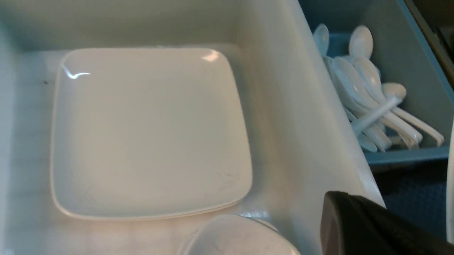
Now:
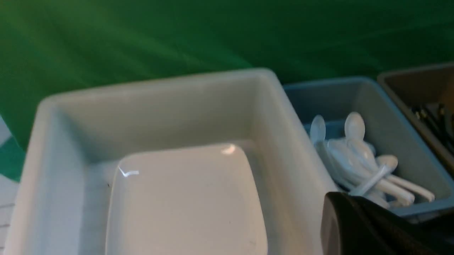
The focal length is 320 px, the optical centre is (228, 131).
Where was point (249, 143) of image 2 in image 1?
[233, 49]
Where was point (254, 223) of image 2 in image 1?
[235, 151]
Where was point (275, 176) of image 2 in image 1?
[263, 96]
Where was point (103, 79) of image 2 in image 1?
out of view
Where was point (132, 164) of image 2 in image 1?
[80, 63]
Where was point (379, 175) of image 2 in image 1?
[386, 107]
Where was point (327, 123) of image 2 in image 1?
[331, 35]
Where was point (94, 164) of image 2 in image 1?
[29, 52]
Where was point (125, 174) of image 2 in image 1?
[70, 75]
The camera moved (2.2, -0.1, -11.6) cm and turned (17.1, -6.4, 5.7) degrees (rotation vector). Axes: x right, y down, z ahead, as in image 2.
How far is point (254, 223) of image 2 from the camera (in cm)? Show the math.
Same point in image 1: (235, 151)
Lens distortion: small
Corrected for the turn = (235, 151) rotated by (-17.1, 6.4, -5.7) degrees = (280, 250)
Shift in y = 250 - 223 = 27 px
Pixels from centre = 250 - 131 = 119 px
Depth = (focal length × move down - pixels from centre × move ahead) / shift = (320 × (-0.1) - 119 × (-11.6)) / 27 = (-32 - (-1380.4)) / 27 = 1348.4 / 27 = 49.9 cm
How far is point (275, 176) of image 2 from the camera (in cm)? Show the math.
Same point in image 1: (263, 96)
Lens distortion: small
Corrected for the turn = (263, 96) rotated by (-17.1, 6.4, -5.7) degrees = (302, 187)
Shift in x = 302 - 275 = 27 px
Pixels from centre = 302 - 228 = 74 px
Depth = (focal length × move right - pixels from centre × move ahead) / shift = (320 × 2.2 - 74 × (-11.6)) / 27 = (704 - (-858.4)) / 27 = 1562.4 / 27 = 57.9 cm
